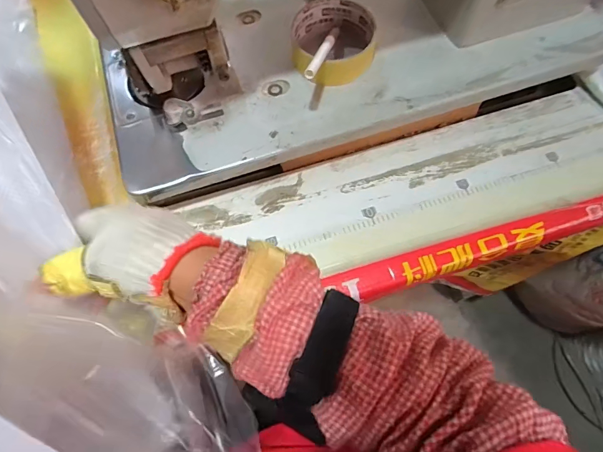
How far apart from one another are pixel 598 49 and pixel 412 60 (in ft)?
0.605

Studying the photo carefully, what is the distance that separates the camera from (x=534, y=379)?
1068mm

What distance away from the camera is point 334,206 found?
1.221 ft

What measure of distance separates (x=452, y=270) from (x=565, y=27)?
274 millimetres

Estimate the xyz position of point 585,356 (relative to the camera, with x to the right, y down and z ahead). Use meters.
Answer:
(0.765, 0.351, 1.004)

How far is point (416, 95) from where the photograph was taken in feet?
1.155

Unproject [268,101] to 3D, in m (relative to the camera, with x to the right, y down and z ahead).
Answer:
(-0.032, -0.119, 0.355)

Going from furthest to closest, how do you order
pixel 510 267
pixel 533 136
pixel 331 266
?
1. pixel 510 267
2. pixel 533 136
3. pixel 331 266

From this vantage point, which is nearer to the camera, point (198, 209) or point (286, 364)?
point (286, 364)

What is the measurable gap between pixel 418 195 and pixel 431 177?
0.026m

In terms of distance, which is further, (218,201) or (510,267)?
(510,267)

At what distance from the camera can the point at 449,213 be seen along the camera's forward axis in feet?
1.193

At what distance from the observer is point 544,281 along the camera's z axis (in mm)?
864

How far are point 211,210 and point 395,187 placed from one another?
7.39 inches

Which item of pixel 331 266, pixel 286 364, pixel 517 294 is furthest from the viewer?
pixel 517 294

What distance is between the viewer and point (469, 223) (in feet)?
1.172

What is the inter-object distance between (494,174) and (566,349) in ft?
3.045

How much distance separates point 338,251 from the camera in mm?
356

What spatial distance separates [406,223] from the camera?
361 millimetres

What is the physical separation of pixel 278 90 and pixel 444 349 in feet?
0.894

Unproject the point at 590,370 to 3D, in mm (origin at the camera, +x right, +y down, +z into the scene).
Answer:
(779, 389, 1002)

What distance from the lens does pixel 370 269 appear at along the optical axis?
1.136ft

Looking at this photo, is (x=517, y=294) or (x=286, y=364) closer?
(x=286, y=364)
